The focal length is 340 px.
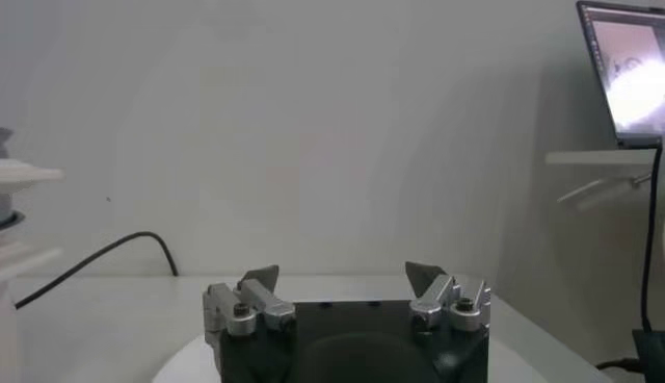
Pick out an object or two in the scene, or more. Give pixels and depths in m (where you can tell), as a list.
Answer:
- laptop [623,68]: 0.528 m
- black cable [101,253]

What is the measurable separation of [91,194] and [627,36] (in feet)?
2.961

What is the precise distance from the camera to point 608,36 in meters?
0.538

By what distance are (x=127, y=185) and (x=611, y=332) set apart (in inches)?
38.52

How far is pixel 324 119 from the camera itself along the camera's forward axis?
580mm

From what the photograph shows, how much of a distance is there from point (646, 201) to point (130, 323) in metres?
0.699

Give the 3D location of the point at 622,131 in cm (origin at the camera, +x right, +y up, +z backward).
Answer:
(42.4, 9.7, -49.8)

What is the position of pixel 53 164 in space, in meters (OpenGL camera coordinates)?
(-0.454, 0.053, -0.547)

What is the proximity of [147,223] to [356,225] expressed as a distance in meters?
0.355

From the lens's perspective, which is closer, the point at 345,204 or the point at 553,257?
the point at 345,204

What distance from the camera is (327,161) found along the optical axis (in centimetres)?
58.9

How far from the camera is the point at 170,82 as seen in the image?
0.548 m

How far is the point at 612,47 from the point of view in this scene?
53.4cm

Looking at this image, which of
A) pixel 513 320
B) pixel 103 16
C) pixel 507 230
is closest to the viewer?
pixel 513 320

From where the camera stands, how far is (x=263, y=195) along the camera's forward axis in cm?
58.3

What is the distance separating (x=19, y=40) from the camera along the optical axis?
1.718 ft

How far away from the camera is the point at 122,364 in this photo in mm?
335

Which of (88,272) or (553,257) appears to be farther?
(553,257)
